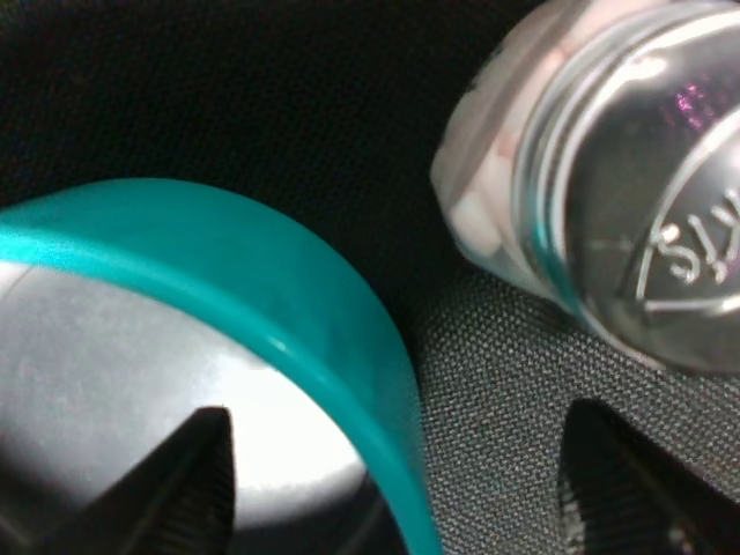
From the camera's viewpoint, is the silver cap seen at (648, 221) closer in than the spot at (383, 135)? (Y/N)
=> Y
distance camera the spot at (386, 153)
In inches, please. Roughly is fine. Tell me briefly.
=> Seen from the camera, the spot at (386, 153) lies at a depth of 5 inches.
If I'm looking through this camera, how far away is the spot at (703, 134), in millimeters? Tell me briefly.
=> The distance between the lens and the spot at (703, 134) is 56 millimeters.
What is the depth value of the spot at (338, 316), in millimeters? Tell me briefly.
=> The distance from the camera to the spot at (338, 316) is 108 millimeters.
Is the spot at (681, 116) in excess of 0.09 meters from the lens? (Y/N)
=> N
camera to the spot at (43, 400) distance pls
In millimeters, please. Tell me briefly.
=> The distance from the camera to the spot at (43, 400) is 155 millimeters.
